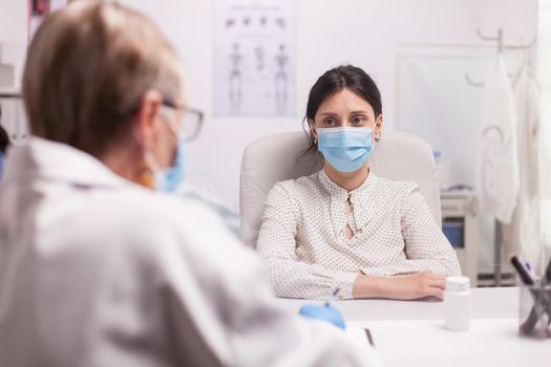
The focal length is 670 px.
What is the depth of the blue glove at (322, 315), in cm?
102.4
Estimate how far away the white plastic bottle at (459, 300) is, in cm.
123.8
